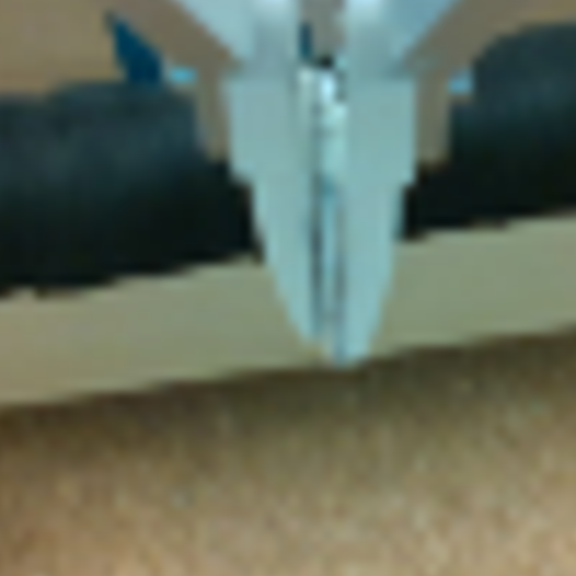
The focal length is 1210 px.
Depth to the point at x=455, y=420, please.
Approximately 0.338 metres

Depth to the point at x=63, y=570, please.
Approximately 0.325 metres

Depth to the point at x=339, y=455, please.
Approximately 0.336 metres

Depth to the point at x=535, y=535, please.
Approximately 0.312 metres

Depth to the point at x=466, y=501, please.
Approximately 0.321 metres

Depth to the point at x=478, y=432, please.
Approximately 0.335 metres

